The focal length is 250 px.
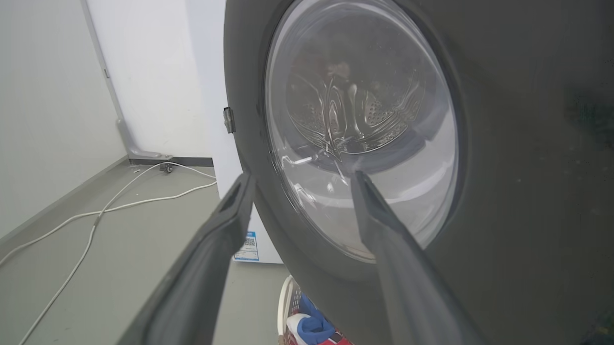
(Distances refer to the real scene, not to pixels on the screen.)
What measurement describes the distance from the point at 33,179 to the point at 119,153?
38.8 cm

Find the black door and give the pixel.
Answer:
(518,141)

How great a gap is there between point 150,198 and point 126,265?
358 millimetres

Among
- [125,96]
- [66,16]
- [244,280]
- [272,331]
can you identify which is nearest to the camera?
[272,331]

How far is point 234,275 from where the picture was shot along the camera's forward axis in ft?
2.258

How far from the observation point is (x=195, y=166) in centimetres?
124.2

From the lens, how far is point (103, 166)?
107.1 centimetres

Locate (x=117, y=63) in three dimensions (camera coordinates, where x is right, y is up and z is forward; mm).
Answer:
(-820, 469, 1005)

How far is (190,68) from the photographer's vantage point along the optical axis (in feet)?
3.211

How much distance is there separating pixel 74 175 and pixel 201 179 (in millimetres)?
481

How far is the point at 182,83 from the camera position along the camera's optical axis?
102.6cm

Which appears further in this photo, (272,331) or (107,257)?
(107,257)

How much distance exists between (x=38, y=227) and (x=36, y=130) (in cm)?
34.5

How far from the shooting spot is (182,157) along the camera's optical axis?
48.20 inches

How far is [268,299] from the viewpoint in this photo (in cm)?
62.5

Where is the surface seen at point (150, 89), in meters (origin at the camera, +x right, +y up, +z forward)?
(-0.693, 0.369, 1.052)

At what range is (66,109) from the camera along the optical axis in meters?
0.877

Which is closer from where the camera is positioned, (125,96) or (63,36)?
(63,36)
